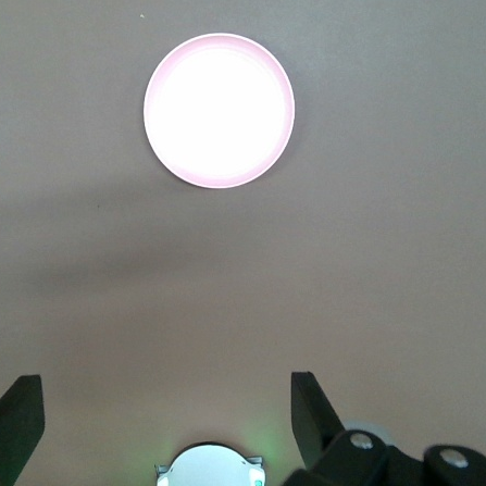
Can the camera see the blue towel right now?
no

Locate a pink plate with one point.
(x=221, y=111)

